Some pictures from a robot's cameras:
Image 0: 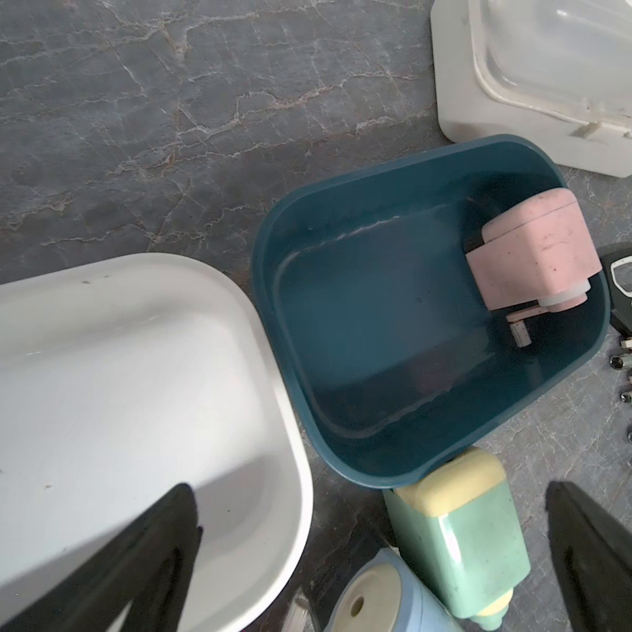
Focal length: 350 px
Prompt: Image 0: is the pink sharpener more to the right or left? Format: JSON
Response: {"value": "right"}

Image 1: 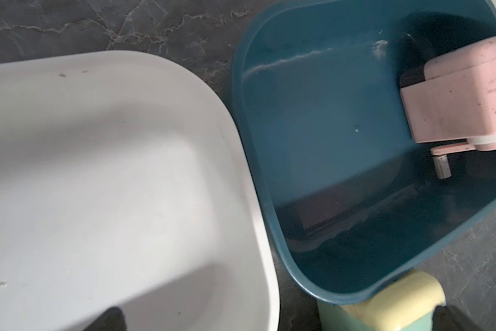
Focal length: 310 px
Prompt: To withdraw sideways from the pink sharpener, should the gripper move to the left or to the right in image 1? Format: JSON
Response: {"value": "left"}

